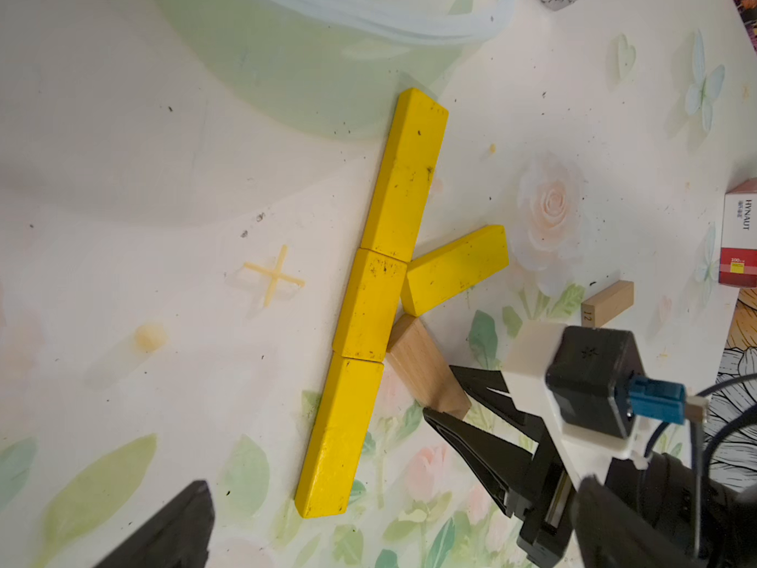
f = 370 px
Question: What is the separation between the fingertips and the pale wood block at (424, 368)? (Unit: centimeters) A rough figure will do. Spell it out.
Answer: fifteen centimetres

